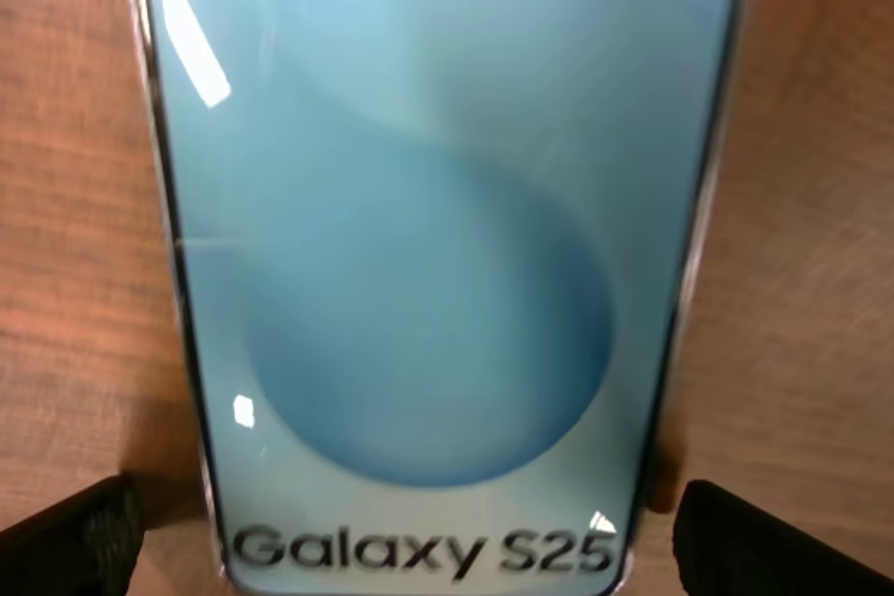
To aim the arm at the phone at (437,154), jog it 0.4 cm right and 5.9 cm up.
